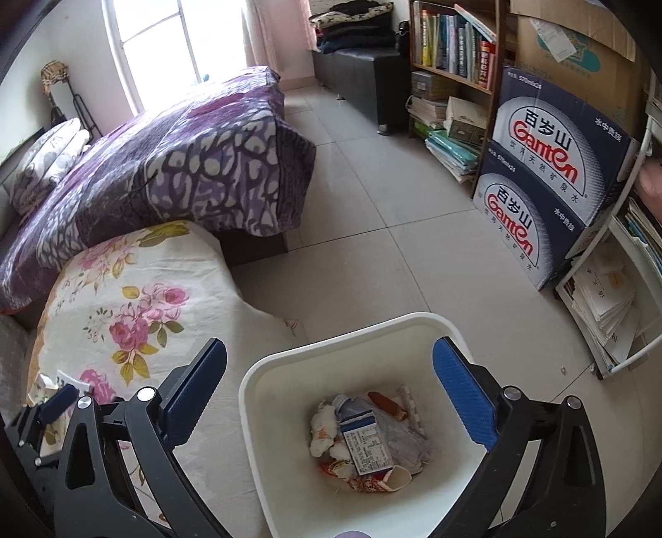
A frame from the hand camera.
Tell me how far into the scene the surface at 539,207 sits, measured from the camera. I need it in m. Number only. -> 0.444
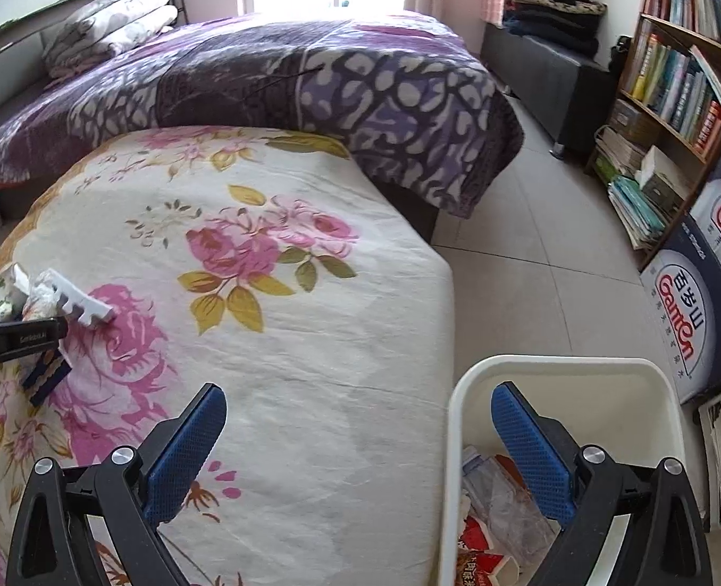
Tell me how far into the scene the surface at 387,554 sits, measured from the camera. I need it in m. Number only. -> 0.133
